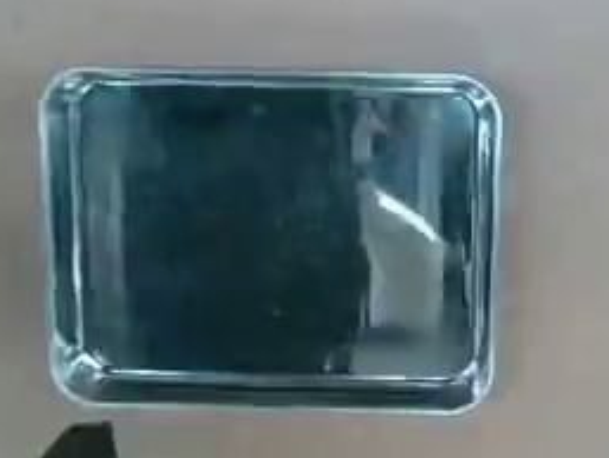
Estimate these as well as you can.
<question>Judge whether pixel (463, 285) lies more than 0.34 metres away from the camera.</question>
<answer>yes</answer>
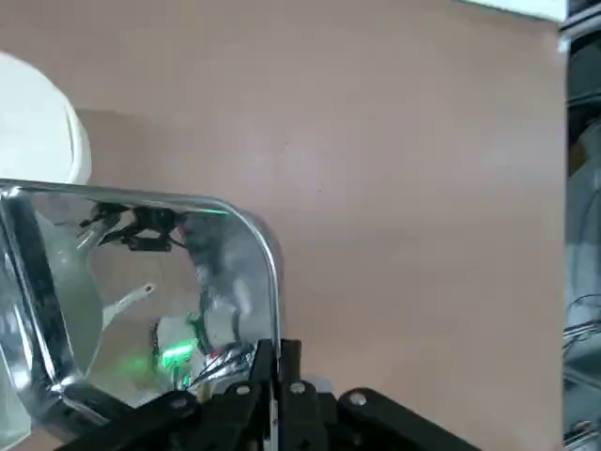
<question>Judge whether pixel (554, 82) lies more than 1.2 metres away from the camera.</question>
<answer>no</answer>
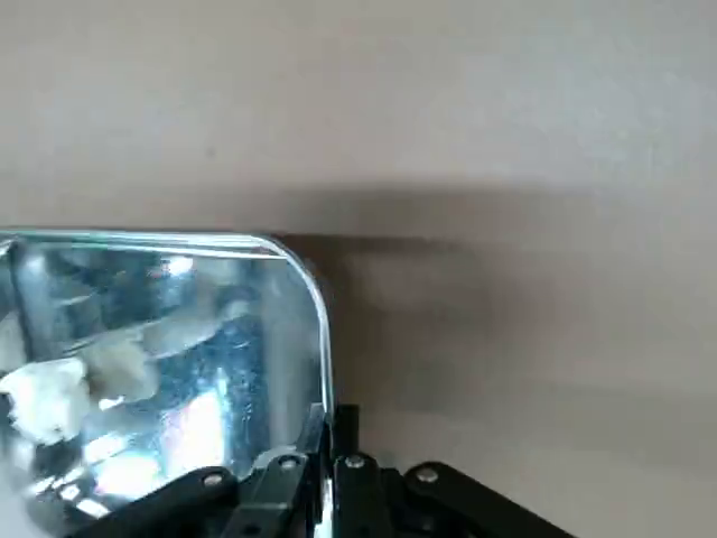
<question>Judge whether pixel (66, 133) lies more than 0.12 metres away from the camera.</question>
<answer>yes</answer>
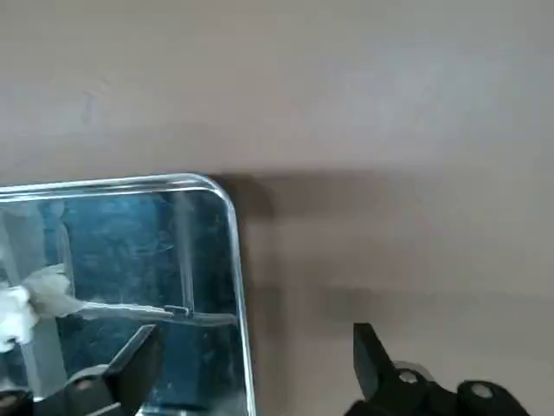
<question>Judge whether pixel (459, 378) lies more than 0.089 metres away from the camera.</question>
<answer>yes</answer>
